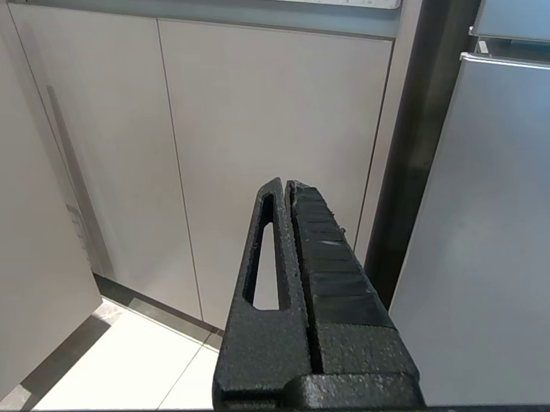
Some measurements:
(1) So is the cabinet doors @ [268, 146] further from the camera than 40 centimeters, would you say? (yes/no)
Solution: yes
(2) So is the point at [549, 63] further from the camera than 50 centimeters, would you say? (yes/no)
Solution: no
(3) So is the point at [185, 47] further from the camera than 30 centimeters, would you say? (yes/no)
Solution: yes
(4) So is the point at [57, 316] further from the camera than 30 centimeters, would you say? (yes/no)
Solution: yes
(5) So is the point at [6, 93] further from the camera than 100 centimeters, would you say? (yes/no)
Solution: no
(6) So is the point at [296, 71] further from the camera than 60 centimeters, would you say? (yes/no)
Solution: no
